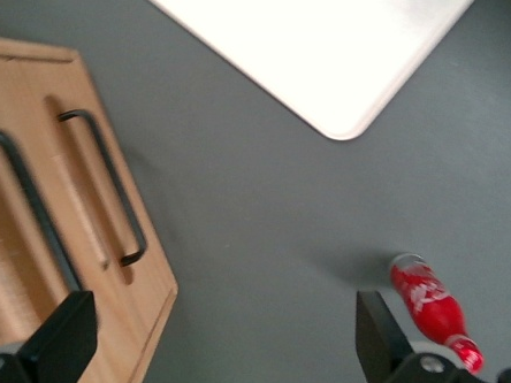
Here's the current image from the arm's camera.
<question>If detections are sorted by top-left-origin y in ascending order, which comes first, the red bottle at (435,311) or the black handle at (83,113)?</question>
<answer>the black handle</answer>
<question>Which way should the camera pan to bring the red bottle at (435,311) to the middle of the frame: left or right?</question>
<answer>right</answer>
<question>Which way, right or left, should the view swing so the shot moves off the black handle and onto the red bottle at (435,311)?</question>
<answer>right</answer>
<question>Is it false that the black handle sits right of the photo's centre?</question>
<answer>yes</answer>
